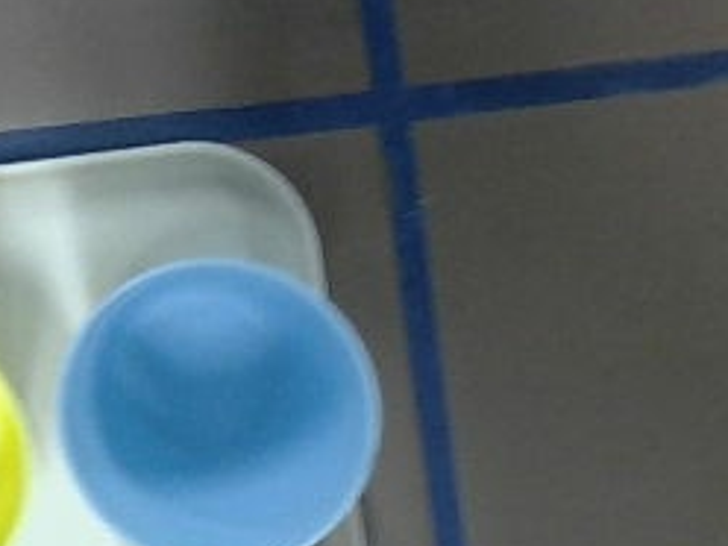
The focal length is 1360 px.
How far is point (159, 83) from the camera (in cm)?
37.2
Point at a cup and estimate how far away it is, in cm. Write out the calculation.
Pixel: (218, 388)
Edge pixels: (60, 418), (380, 418)
Apparent size = 380 - 60 = 320 px
Physical size ≈ 8.0 cm
Distance from the camera = focal length * physical size / apparent size = 1360 * 8.0 / 320 = 34.0 cm
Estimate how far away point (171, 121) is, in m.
0.373
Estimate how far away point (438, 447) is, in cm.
39.4
